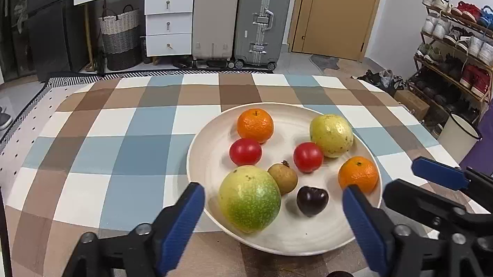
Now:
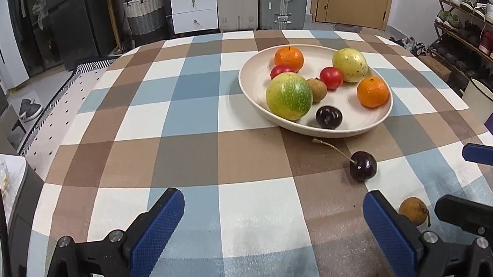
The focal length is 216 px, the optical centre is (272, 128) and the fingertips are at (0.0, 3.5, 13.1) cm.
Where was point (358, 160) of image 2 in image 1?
out of view
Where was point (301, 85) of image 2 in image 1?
[264, 188]
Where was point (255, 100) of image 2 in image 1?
[207, 188]
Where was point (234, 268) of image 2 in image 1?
out of view
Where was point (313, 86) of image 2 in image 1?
[282, 178]
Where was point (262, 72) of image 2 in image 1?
[221, 141]
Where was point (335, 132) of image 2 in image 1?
[308, 254]
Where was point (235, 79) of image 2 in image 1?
[186, 151]
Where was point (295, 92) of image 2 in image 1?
[257, 200]
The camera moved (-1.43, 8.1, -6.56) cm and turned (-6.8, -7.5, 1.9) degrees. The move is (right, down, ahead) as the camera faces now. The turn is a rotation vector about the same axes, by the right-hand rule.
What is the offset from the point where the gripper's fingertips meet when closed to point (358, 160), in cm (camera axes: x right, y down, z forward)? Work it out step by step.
In image 1: out of view, so can't triangulate
Depth by eye ~ 21.2 cm
Right of the camera ~ 9.0 cm
Down from the camera ~ 3.4 cm
Offset = (right, down, depth) - fingertips = (9.0, 3.4, 21.2) - (0.0, 3.5, 13.1) = (9.0, -0.1, 8.1) cm
Between the fingers? no
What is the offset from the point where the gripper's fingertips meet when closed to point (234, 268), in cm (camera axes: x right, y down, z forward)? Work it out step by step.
In image 1: out of view, so can't triangulate
Depth by eye ~ 15.1 cm
Right of the camera ~ -3.2 cm
Down from the camera ~ 11.7 cm
Offset = (right, down, depth) - fingertips = (-3.2, 11.7, 15.1) - (0.0, 3.5, 13.1) = (-3.2, 8.2, 2.0) cm
Between the fingers? no
